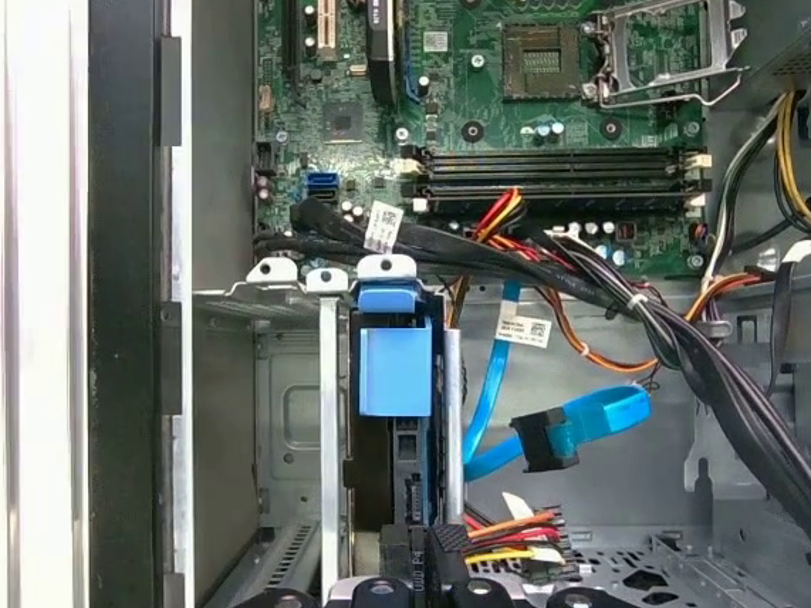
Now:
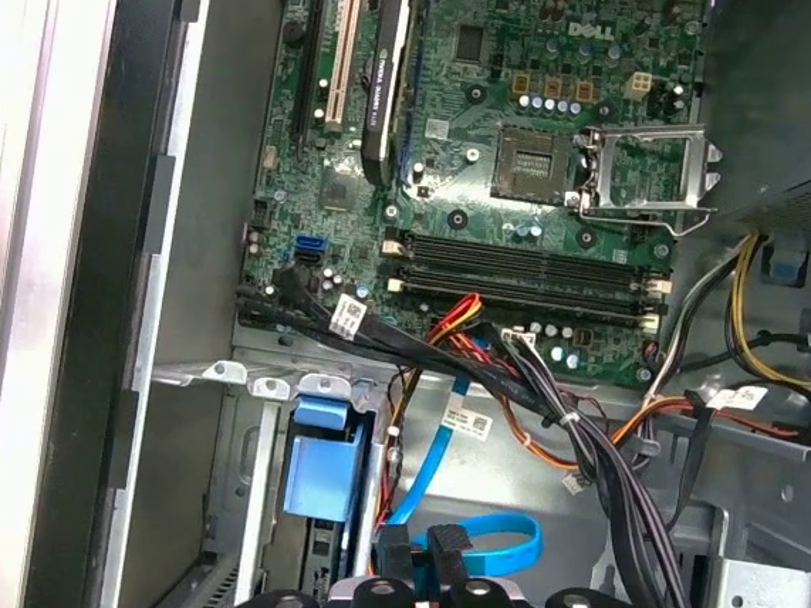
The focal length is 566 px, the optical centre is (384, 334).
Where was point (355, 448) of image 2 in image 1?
[429, 333]
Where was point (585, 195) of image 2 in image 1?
[603, 83]
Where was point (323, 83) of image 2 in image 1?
[309, 10]
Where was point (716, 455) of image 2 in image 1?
[805, 309]
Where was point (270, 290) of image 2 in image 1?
[289, 232]
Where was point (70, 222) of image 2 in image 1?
[64, 206]
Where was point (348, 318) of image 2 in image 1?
[384, 229]
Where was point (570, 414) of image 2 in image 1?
[637, 295]
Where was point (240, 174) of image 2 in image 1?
[238, 118]
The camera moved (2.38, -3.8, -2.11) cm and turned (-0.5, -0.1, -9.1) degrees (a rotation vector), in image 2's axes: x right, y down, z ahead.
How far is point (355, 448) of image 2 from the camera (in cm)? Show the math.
Match in image 1: (429, 333)
Lens distortion: small
Without the rotation = (429, 333) rotated by (0.5, 0.1, 9.1) degrees = (430, 335)
Shift in y = 335 − 448 = -113 px
Pixels from centre = 335 − 334 = 1 px
Depth = (focal length × move down − pixels from centre × move ahead) / shift = (566 × (-3.8) − 1 × (-2.11)) / (-113) = (-2150.8 − (-2.11)) / (-113) = -2148.69 / (-113) = 19.0 cm
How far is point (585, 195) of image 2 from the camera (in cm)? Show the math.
Match in image 1: (603, 83)
Lens distortion: small
Without the rotation = (603, 83) rotated by (0.5, 0.1, 9.1) degrees = (642, 115)
Shift in y = 115 − 195 = -80 px
Pixels from centre = 115 − 334 = -219 px
Depth = (focal length × move down − pixels from centre × move ahead) / shift = (566 × (-3.8) − (-219) × (-2.11)) / (-80) = (-2150.8 − 462.09) / (-80) = -2612.89 / (-80) = 32.7 cm
